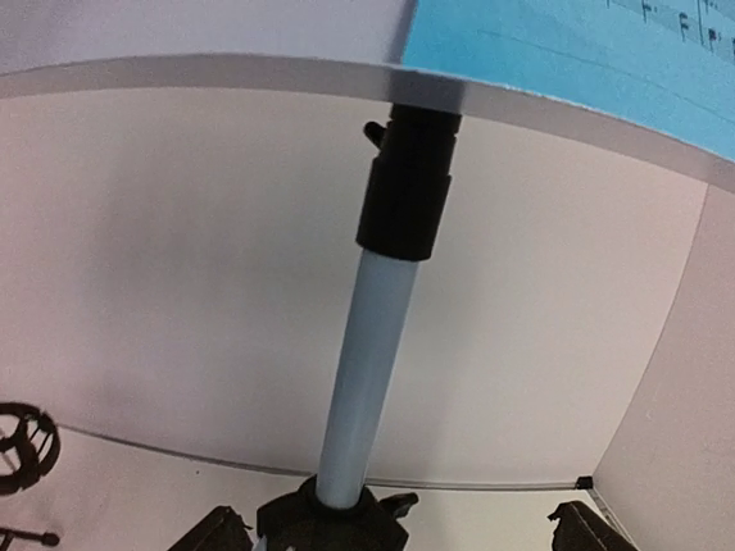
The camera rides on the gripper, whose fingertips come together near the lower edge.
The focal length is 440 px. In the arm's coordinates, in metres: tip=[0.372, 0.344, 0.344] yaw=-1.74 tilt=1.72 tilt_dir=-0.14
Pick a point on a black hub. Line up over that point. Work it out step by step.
Black hub: at (335, 526)
Spot straight below the gripper: (398, 532)
Error right in the picture ≈ -0.013 m
Error up in the picture ≈ 0.056 m
Picture right, in the arm's axes = (cos(yaw), sin(yaw)) = (cos(-1.74), sin(-1.74)) = (-0.168, -0.986)
Picture up, in the arm's axes = (-sin(yaw), cos(yaw)) = (0.986, -0.168)
Move = error right * picture right + error up * picture up = -0.013 * (-0.168, -0.986) + 0.056 * (0.986, -0.168) = (0.057, 0.003) m
Target = tip + move = (0.372, 0.344) + (0.057, 0.003) = (0.429, 0.347) m
Distance to move = sqrt(0.057^2 + 0.003^2) = 0.057 m
Lined up already (within 0.02 m)? 0.057 >= 0.02, so no
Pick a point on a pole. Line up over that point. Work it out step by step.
Pole: at (366, 372)
Spot straight below the gripper: (398, 532)
Error right in the picture ≈ -0.013 m
Error up in the picture ≈ 0.061 m
Picture right, in the arm's axes = (cos(yaw), sin(yaw)) = (cos(-1.74), sin(-1.74)) = (-0.168, -0.986)
Picture up, in the arm's axes = (-sin(yaw), cos(yaw)) = (0.986, -0.168)
Move = error right * picture right + error up * picture up = -0.013 * (-0.168, -0.986) + 0.061 * (0.986, -0.168) = (0.062, 0.003) m
Target = tip + move = (0.372, 0.344) + (0.062, 0.003) = (0.434, 0.347) m
Distance to move = sqrt(0.062^2 + 0.003^2) = 0.062 m
Lined up already (within 0.02 m)? 0.062 >= 0.02, so no
